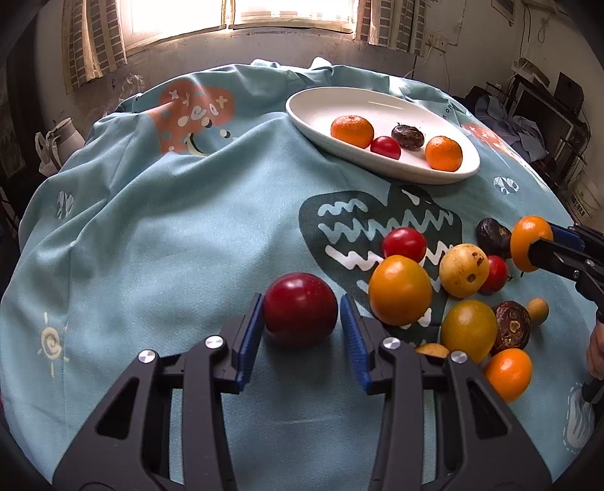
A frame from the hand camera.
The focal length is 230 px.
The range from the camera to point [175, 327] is 0.113 meters.
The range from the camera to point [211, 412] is 0.046 meters.
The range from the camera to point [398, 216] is 0.172 meters.
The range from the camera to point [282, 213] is 0.170 meters.
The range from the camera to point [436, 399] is 0.058 meters.
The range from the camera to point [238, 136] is 0.252 meters.
